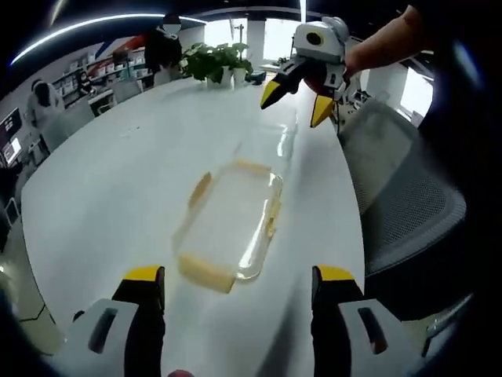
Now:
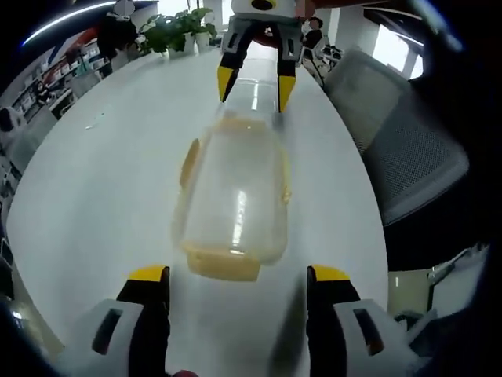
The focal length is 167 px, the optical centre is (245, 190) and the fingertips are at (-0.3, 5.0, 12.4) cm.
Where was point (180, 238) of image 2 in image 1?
[177, 249]
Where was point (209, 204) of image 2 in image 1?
[208, 226]
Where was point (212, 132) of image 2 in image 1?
[224, 169]
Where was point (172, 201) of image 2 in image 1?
[179, 217]
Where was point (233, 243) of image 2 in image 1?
[220, 260]
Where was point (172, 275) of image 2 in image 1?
[166, 276]
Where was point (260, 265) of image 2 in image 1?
[234, 282]
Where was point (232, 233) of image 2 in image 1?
[221, 252]
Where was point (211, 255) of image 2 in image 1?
[200, 267]
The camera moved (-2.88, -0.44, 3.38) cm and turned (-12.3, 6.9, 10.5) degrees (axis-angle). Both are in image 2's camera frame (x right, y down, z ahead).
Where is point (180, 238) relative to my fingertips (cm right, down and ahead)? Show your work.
In image 1: (177, 249)
Lens distortion: too large to triangulate
Estimated depth ~ 14.9 cm
Right of the camera ~ -6.4 cm
Down from the camera ~ 4.7 cm
Offset = (right, down, depth) - fingertips = (-6.4, 4.7, 14.9) - (-0.3, 5.0, 12.4) = (-6.1, -0.3, 2.5) cm
Is that point where the fingertips would close? no
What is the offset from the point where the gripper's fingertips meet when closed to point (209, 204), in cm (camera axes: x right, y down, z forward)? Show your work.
In image 1: (208, 226)
Lens distortion: small
Without the rotation = (208, 226) rotated by (12.3, -6.9, -10.5) degrees = (192, 198)
Shift in x = 192 - 209 = -17 px
Pixels from centre = 192 - 245 = -53 px
Depth = (focal length * move right - pixels from centre * move ahead) / shift = (167 * (-2.88) - (-53) * 3.38) / (-17) = (-480.96 - (-179.14)) / (-17) = -301.82 / (-17) = 17.8 cm
Right of the camera = (x - centre x) * depth / focal length = (209 - 245) * 17.8 / 167 = -3.8 cm
Down from the camera = (y - centre y) * depth / focal length = (204 - 190) * 17.8 / 167 = 1.5 cm
Offset = (right, down, depth) - fingertips = (-3.8, 1.5, 17.8) - (-0.3, 5.0, 12.4) = (-3.5, -3.5, 5.4) cm
Is that point where the fingertips would close? no
